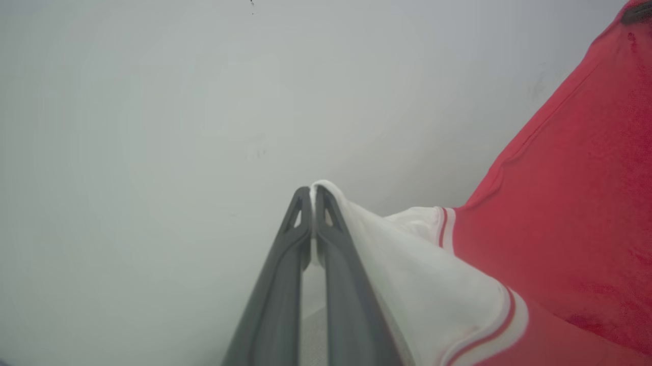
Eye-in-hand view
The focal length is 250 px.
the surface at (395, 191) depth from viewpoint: 58.8 centimeters
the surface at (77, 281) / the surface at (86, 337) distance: 15.9 centimeters
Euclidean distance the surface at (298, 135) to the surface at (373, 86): 18.4 centimeters
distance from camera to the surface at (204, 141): 46.4 centimeters
